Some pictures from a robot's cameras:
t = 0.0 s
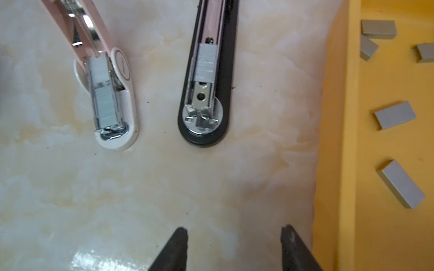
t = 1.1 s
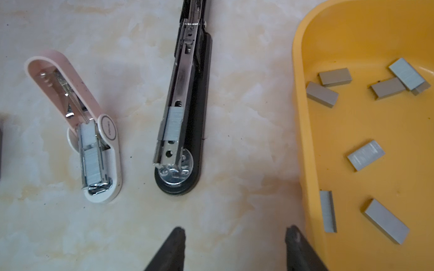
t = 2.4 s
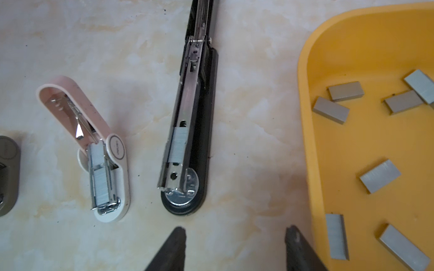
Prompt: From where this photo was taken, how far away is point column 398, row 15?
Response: 12.5 centimeters.

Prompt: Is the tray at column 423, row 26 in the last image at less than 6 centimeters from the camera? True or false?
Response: False.

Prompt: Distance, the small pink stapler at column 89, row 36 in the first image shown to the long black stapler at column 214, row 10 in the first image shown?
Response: 8.3 centimeters.

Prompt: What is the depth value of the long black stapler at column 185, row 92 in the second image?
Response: 17.3 centimeters.

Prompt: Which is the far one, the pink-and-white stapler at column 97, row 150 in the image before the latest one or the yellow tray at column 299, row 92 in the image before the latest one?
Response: The pink-and-white stapler.

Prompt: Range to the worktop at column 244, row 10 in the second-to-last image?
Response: 23.0 centimeters.

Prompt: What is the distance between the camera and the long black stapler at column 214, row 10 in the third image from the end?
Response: 14.4 centimeters.

